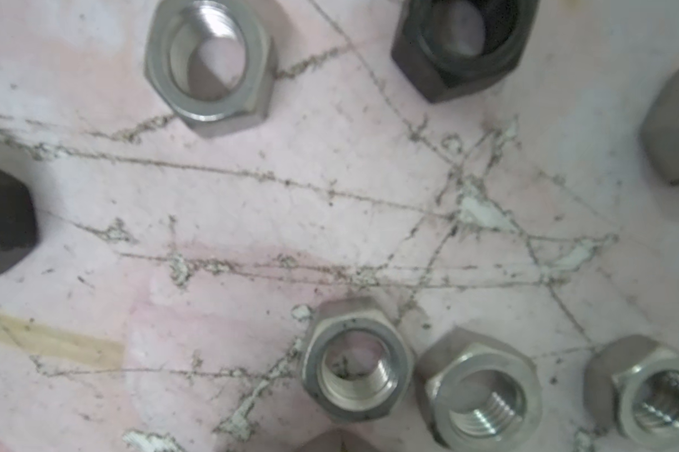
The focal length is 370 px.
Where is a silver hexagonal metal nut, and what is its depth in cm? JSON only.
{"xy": [648, 385], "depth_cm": 8.9}
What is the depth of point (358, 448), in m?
0.092
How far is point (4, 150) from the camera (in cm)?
8.7
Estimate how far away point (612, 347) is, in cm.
9.1
